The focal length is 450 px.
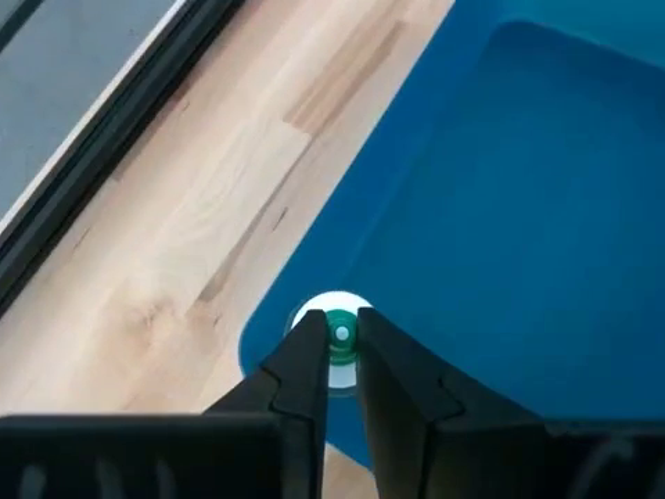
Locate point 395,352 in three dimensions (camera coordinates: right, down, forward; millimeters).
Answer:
(11, 18, 81)

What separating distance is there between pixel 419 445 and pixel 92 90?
1599 millimetres

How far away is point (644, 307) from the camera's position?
0.216 m

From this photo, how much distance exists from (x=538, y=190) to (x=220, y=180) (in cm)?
17.1

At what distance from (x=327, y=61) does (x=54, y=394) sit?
24.5 centimetres

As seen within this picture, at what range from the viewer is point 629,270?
0.221m

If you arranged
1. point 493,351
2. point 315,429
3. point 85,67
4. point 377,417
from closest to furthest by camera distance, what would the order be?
1. point 315,429
2. point 377,417
3. point 493,351
4. point 85,67

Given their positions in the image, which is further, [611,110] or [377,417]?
[611,110]

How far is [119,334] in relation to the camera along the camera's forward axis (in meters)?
0.239

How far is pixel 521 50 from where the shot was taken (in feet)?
0.847

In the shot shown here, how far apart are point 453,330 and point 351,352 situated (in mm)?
132

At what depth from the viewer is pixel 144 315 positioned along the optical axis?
24.0 centimetres

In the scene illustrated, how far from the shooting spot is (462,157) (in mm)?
245

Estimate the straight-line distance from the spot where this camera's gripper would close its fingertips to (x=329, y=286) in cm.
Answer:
11.4

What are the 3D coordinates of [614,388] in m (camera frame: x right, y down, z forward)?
(0.126, 0.063, 0.208)

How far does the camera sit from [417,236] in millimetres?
236

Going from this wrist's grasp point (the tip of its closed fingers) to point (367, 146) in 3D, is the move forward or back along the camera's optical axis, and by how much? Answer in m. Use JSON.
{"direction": "forward", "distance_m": 0.069}

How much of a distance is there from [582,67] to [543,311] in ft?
0.449

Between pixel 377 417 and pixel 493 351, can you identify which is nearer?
pixel 377 417

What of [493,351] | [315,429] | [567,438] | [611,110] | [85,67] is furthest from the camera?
[85,67]

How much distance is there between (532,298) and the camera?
222 millimetres

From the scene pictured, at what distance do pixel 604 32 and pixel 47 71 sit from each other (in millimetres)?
1648

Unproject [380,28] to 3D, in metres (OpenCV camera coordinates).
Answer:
(0.028, -0.133, 0.272)

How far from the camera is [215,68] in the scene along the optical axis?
10.91 inches

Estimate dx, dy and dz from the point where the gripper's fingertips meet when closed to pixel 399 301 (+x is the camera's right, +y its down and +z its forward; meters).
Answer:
(0.030, 0.006, 0.118)

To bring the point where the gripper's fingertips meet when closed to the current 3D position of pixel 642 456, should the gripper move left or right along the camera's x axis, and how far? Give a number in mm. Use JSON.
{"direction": "right", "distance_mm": 21}
